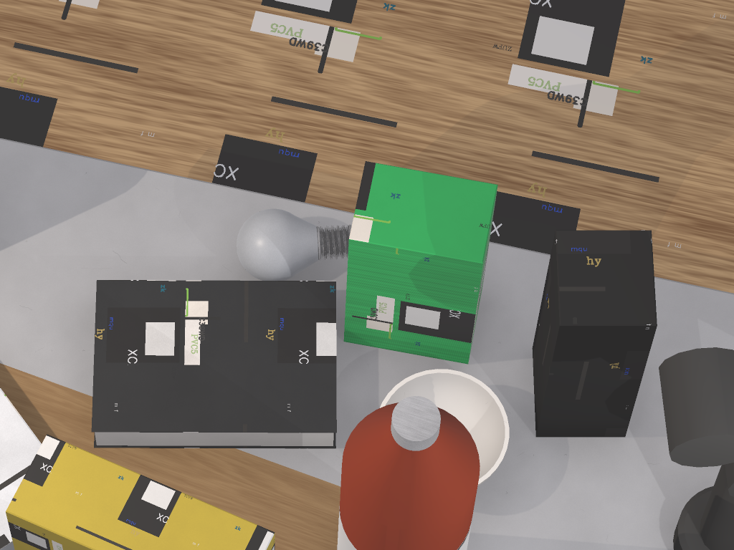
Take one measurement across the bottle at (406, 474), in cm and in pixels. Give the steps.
Real span ≈ 8.6 cm
Edges: (342, 471), (478, 478)
Span in the image = √((478 − 342)² + (478 − 471)²) = 136 px
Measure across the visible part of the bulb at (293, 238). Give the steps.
Real span ≈ 4.6 cm
Edges: (288, 279), (296, 216)
Span in the image = √((296 − 288)² + (279 − 216)²) = 64 px
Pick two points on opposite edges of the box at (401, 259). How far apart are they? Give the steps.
Real span ≈ 9.4 cm
Edges: (348, 250), (484, 274)
Span in the image = √((484 − 348)² + (274 − 250)²) = 138 px
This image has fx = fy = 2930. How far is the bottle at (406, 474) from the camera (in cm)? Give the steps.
Distance = focal length × real span / span in the image = 2930 × 8.6 / 136 = 185.3 cm
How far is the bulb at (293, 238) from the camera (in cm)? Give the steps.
Distance = focal length × real span / span in the image = 2930 × 4.6 / 64 = 210.6 cm
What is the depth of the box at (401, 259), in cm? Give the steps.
Distance = focal length × real span / span in the image = 2930 × 9.4 / 138 = 199.6 cm
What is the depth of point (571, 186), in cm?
295.8
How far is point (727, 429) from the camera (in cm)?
181.6
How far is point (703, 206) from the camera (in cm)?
295.3
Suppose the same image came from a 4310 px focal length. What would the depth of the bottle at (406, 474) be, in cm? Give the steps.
Distance = focal length × real span / span in the image = 4310 × 8.6 / 136 = 272.5 cm
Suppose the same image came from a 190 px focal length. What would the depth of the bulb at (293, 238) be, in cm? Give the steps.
Distance = focal length × real span / span in the image = 190 × 4.6 / 64 = 13.7 cm
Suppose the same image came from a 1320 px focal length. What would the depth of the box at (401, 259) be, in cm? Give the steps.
Distance = focal length × real span / span in the image = 1320 × 9.4 / 138 = 89.9 cm
